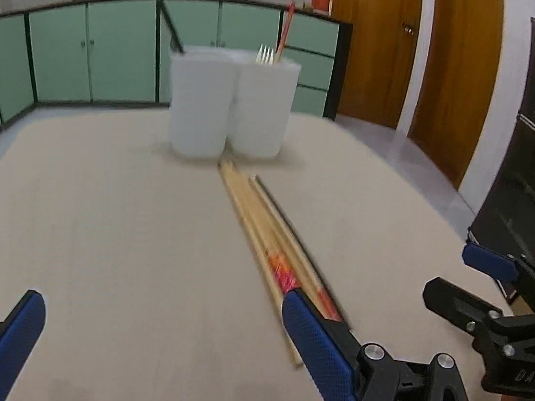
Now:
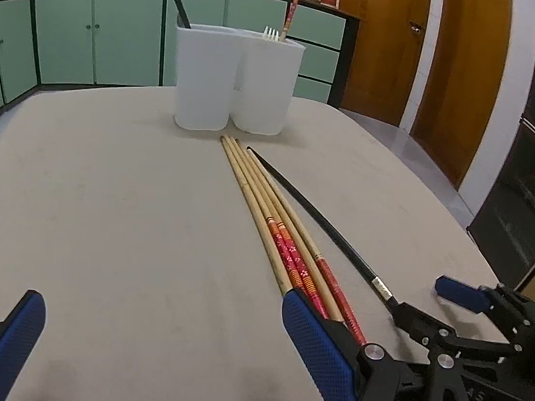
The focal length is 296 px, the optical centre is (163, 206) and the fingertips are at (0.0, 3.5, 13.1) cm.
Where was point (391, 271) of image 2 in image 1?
[387, 284]
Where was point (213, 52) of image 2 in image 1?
[208, 78]
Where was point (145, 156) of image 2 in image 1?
[144, 187]
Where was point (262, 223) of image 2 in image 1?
[261, 256]
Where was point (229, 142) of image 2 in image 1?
[226, 169]
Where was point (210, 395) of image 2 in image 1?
out of view
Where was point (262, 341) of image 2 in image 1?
[260, 358]
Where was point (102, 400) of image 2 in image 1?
out of view
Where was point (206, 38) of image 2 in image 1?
[200, 65]
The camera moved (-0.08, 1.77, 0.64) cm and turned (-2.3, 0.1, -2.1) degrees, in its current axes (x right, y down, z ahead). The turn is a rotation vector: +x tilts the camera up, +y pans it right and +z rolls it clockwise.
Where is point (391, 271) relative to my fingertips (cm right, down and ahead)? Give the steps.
Match in image 1: (387, 284)
Lens distortion: too large to triangulate
Depth by eye ~ 18.8 cm
Right of the camera ~ 19.1 cm
Down from the camera ~ 5.4 cm
Offset = (right, down, depth) - fingertips = (19.1, 5.4, 18.8) - (0.0, 3.5, 13.1) = (19.1, 1.9, 5.7) cm
Is that point where the fingertips would close? no
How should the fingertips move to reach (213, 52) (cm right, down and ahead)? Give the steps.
Match in image 1: (208, 78)
Lens distortion: too large to triangulate
Depth by eye ~ 27.7 cm
Right of the camera ~ 5.3 cm
Down from the camera ~ -16.2 cm
Offset = (right, down, depth) - fingertips = (5.3, -16.2, 27.7) - (0.0, 3.5, 13.1) = (5.3, -19.7, 14.6) cm
Is that point where the fingertips would close? no
